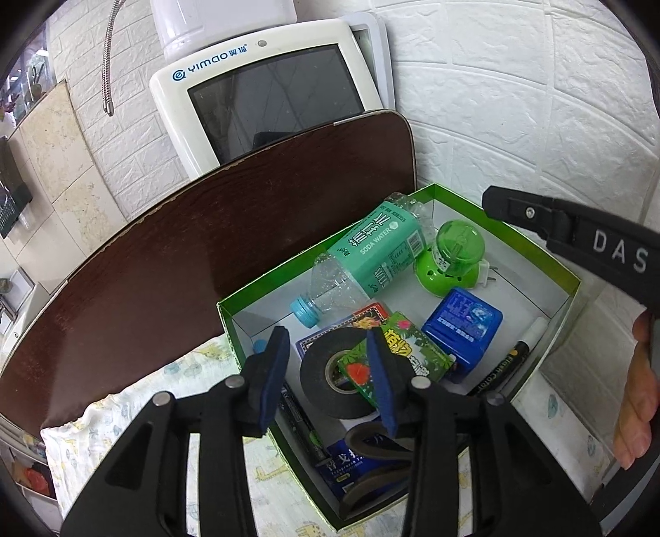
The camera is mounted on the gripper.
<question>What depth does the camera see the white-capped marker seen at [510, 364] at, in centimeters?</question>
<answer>The camera is 16.8 centimeters from the white-capped marker seen at [510, 364].</answer>
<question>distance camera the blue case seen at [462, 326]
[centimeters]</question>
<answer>Around 16.6 centimeters.</answer>
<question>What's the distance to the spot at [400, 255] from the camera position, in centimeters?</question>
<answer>Around 21.4 centimeters.</answer>
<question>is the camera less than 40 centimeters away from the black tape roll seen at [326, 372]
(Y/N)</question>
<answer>Y</answer>
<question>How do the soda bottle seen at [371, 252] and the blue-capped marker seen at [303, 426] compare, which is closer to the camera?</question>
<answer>the blue-capped marker</answer>
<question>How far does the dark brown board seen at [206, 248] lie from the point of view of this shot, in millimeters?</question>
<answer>Close to 190 millimeters.</answer>
